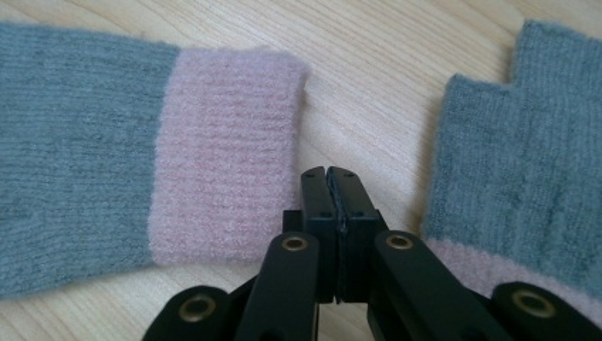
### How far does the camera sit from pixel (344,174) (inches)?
3.7 inches

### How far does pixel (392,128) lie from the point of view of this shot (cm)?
12.8 centimetres

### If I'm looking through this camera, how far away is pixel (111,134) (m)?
0.117 metres

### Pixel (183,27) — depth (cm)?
14.1 centimetres

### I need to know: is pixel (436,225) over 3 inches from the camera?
yes

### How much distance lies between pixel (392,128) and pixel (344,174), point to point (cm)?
4.6 centimetres

